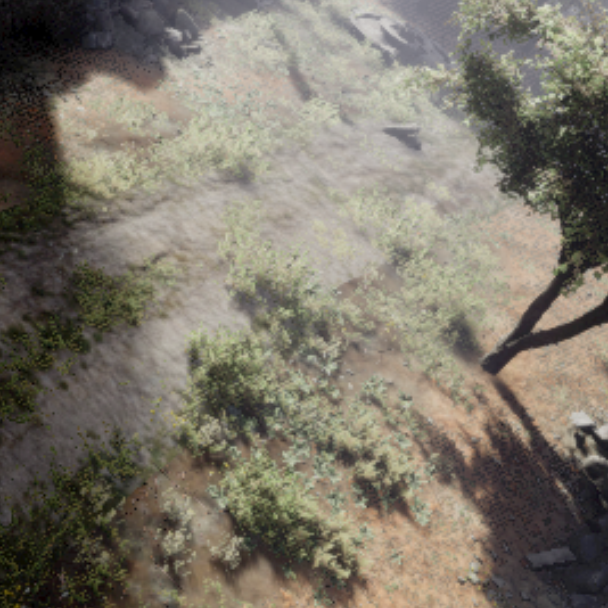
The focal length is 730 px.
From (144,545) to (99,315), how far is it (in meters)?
3.12

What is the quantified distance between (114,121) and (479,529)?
9.22m

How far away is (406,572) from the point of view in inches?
382

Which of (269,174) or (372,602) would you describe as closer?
(372,602)

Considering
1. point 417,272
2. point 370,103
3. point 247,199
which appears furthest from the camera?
point 370,103

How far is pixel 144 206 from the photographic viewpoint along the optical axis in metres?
12.1

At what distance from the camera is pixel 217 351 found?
10061 mm

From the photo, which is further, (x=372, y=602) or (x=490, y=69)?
(x=490, y=69)

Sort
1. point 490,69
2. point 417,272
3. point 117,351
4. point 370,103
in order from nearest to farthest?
1. point 117,351
2. point 490,69
3. point 417,272
4. point 370,103

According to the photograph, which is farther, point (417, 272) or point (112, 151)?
point (417, 272)

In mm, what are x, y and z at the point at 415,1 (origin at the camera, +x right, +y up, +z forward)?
(4809, 13462, 32353)

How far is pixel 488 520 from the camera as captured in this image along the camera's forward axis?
1120cm

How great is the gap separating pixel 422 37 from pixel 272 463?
20636mm

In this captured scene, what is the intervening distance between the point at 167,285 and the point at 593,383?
28.2 feet

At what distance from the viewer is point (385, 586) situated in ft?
30.8

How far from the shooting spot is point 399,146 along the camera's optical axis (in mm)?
19463

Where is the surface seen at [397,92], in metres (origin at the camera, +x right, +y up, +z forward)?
(2.70, 6.46, 22.37)

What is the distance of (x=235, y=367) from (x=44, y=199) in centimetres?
409

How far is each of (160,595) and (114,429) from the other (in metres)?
1.87

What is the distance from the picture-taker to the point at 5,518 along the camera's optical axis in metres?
7.24

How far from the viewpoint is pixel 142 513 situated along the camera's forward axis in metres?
8.26

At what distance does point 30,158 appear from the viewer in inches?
458

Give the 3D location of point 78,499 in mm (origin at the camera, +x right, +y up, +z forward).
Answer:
(-2447, -2075, 7876)
